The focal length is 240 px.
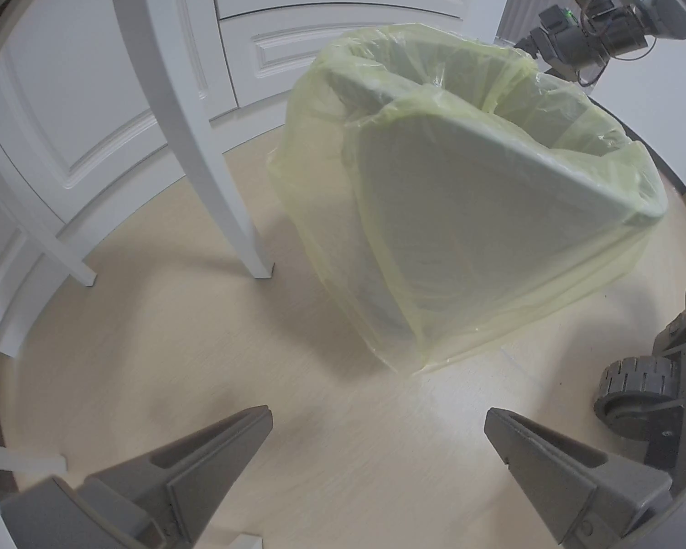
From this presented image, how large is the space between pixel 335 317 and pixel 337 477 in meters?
0.177

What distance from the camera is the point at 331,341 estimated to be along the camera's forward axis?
0.868 ft

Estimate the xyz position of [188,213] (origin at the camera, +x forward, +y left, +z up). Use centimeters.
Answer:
(38.9, 27.9, 11.2)

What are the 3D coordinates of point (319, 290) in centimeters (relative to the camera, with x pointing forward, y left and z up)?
(30.0, 3.1, -1.9)

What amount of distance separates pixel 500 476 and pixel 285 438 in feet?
0.799

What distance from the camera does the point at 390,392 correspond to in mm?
231

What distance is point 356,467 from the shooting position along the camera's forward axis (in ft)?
0.637

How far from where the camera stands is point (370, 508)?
0.170m

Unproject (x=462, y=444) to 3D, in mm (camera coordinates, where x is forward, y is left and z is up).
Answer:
(195, -125, -183)

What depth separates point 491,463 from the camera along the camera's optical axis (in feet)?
0.586

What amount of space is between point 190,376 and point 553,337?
48.2 cm

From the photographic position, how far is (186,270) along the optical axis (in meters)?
0.324

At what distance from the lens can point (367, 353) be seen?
255mm

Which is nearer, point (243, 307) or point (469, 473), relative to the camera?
point (469, 473)

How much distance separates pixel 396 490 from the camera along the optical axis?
0.178 metres

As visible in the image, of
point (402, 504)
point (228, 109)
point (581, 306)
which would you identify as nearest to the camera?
point (402, 504)

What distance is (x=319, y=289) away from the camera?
0.984 ft

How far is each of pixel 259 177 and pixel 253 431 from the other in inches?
17.26

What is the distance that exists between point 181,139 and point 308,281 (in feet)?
0.684

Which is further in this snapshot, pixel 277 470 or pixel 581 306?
pixel 581 306

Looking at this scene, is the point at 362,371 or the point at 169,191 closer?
the point at 362,371

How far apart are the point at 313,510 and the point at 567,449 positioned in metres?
0.253

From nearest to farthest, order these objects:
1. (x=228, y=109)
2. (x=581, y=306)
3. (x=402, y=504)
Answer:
(x=402, y=504), (x=581, y=306), (x=228, y=109)
